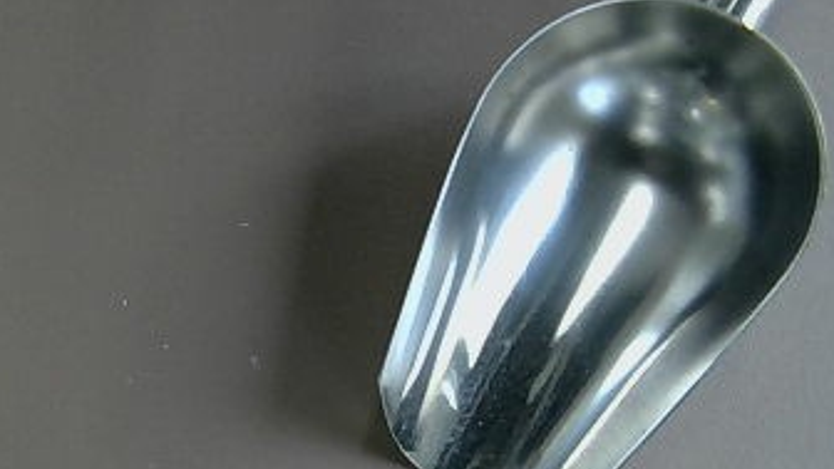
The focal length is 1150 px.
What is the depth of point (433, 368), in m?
0.33
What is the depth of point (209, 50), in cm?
36.4
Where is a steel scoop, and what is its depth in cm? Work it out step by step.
Location: (631, 192)
Edges: (493, 82), (813, 210)
Apparent span = √((813 − 493)² + (210 − 82)²) = 345 px
Physical span ≈ 9.5 cm
Distance = focal length × physical span ÷ apparent span = 1150 × 9.5 ÷ 345 = 31.7 cm
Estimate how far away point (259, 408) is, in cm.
35.1
